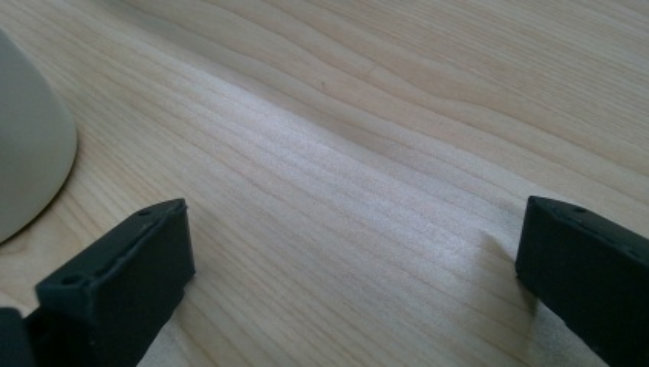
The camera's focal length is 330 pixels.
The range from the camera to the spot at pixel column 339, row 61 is 135 mm.
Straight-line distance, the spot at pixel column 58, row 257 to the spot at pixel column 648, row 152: 195 mm.
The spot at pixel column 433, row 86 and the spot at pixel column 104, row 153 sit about 123 mm from each other.
